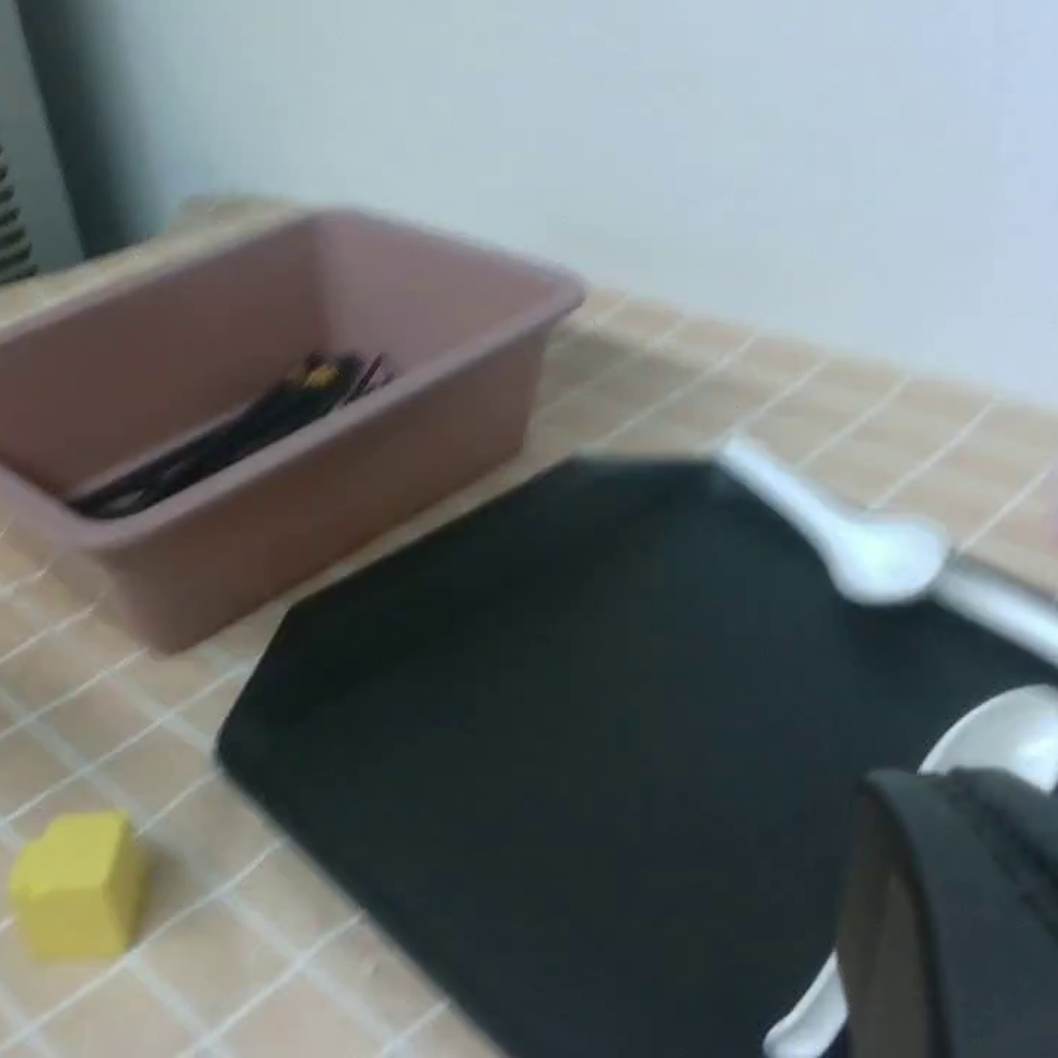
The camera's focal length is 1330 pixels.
1. how wide would u say the yellow cube is
5.1 centimetres
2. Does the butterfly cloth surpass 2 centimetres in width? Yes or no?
I'd need a view that shows the butterfly cloth, and this one doesn't.
